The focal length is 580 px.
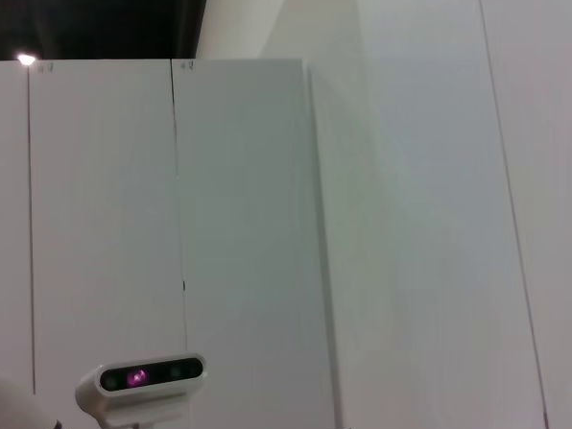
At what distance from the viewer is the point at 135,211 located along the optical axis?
4.428 ft

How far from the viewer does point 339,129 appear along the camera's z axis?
4.195 feet

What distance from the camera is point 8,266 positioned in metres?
1.314

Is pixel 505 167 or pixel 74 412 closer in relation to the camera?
pixel 505 167

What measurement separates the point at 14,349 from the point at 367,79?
95.2 centimetres

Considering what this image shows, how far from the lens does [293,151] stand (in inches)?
55.67

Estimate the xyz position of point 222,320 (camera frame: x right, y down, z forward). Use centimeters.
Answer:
(-14.8, 24.5, 134.8)

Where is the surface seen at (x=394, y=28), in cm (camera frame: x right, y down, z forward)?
(18.6, -31.9, 99.7)

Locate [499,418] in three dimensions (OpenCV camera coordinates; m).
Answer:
(0.279, 0.268, 0.764)

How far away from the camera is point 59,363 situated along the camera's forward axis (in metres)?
1.297

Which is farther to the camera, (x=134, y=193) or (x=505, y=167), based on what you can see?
(x=134, y=193)

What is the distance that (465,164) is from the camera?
2.667ft

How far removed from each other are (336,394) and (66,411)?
0.600 meters

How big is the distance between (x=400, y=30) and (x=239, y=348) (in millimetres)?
781

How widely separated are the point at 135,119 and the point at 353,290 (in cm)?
64.2

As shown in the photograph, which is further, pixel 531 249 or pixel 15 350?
pixel 15 350

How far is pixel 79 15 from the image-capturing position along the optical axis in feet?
13.521

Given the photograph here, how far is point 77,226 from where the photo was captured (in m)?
1.331

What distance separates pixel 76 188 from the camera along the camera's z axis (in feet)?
4.393

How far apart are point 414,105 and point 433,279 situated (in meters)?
0.285

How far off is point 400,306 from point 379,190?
0.218m
